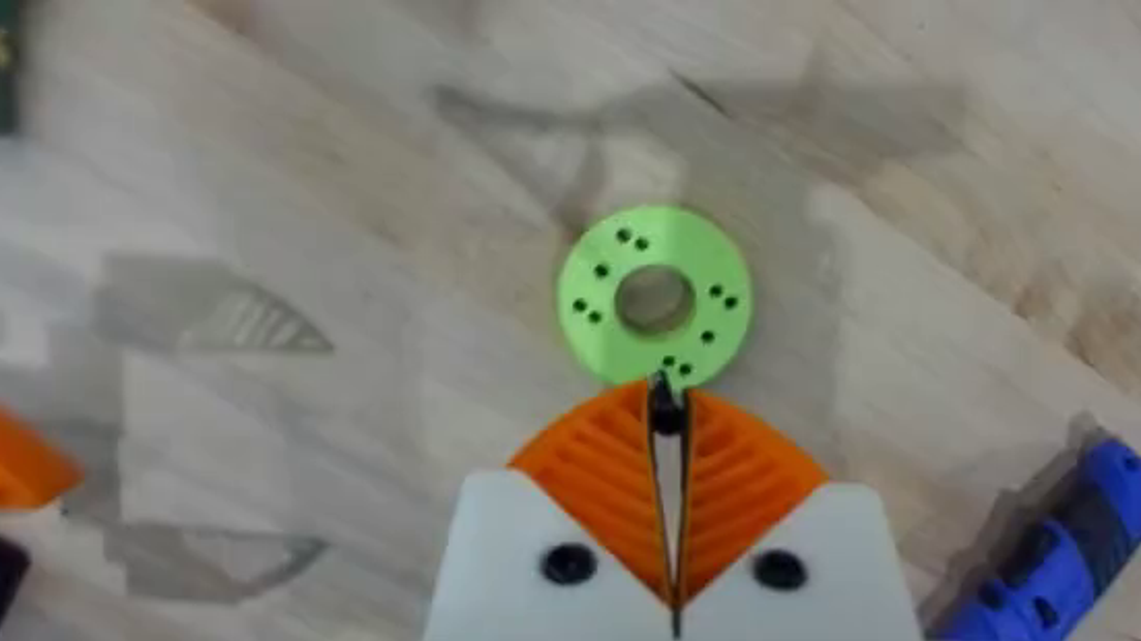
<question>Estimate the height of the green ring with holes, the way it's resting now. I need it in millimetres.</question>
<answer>19</answer>
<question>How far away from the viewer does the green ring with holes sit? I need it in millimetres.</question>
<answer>352</answer>
